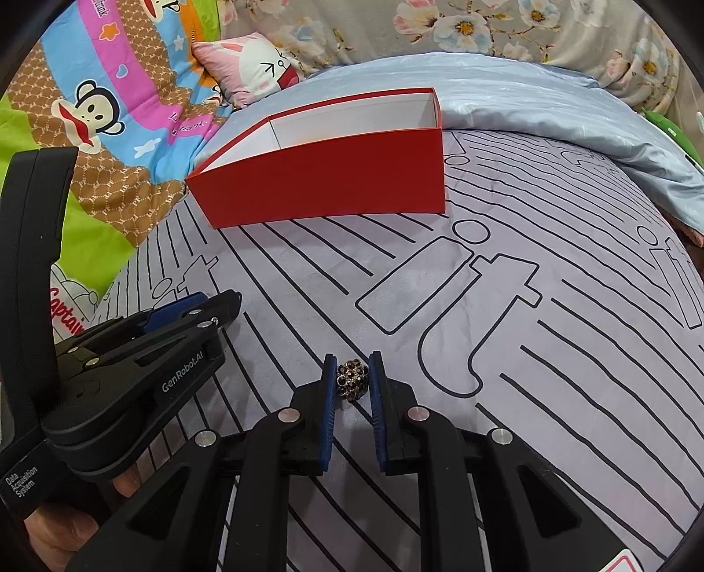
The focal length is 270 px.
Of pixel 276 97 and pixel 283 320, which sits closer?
pixel 283 320

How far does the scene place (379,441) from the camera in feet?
0.222

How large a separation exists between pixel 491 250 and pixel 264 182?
6.79 inches

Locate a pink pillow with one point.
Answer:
(255, 66)

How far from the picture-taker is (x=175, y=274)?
22.0 centimetres

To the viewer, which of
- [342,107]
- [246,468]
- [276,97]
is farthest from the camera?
[276,97]

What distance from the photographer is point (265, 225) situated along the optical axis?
0.228 metres

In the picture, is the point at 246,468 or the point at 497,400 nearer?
the point at 246,468

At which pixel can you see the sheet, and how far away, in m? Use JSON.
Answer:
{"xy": [528, 308], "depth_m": 0.124}

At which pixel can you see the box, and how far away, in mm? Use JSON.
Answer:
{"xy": [335, 181], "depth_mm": 183}

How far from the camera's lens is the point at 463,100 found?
27.3 centimetres

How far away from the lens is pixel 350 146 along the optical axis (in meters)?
0.158

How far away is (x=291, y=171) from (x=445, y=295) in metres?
0.137

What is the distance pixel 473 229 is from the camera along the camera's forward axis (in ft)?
0.550

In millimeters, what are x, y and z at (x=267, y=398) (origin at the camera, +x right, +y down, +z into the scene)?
(-44, 52, 128)

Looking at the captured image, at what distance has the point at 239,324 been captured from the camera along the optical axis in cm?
16.3

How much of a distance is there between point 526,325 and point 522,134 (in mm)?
297

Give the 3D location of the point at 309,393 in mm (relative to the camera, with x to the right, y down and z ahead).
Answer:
(-15, 33, 88)

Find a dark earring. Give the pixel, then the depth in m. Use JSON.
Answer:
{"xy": [352, 379], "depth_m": 0.117}

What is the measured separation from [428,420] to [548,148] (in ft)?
1.104

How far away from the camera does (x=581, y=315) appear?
110 millimetres
